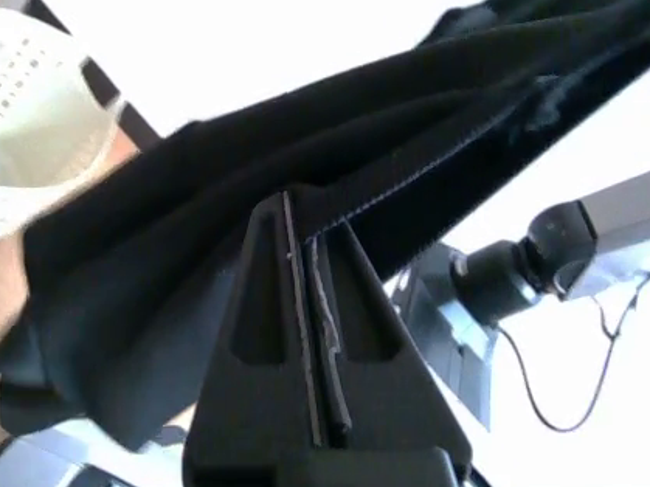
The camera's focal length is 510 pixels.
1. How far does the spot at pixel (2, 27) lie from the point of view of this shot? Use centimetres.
88.7
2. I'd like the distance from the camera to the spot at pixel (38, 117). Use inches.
41.1
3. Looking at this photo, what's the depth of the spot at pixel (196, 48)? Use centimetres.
124.2
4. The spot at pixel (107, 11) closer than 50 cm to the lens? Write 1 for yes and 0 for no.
0
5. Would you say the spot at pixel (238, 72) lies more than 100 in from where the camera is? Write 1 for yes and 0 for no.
0
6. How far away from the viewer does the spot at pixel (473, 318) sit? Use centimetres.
59.1
